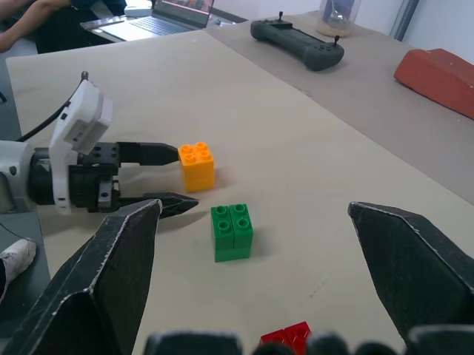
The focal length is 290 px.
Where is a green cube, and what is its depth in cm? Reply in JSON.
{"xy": [239, 212], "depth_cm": 23.9}
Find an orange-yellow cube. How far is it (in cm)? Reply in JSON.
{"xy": [196, 159], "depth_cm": 28.6}
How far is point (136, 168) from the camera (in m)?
0.327
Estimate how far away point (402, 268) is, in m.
0.074
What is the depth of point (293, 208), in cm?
29.3
